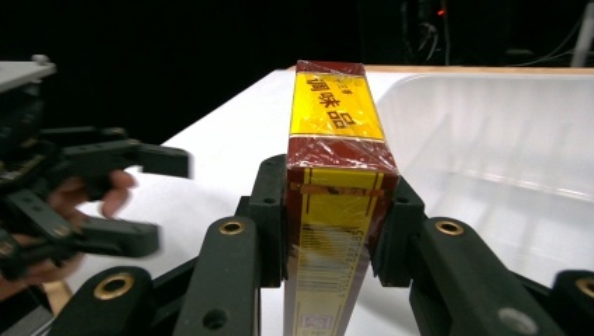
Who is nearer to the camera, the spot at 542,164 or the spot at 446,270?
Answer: spot at 446,270
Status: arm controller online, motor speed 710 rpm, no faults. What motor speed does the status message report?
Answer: The reported motor speed is 710 rpm.
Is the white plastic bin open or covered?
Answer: Open at the top
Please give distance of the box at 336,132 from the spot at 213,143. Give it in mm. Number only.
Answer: 415
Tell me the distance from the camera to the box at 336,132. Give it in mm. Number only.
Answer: 84
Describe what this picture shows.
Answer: A black gripper is holding a tall plastic-wrapped box over a white table, with a white bin on the right and another gripper on the left.
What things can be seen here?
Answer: A wrapped box, black gripper jaws, a second gripper with a hand behind it, a white plastic bin and a white table are in view.
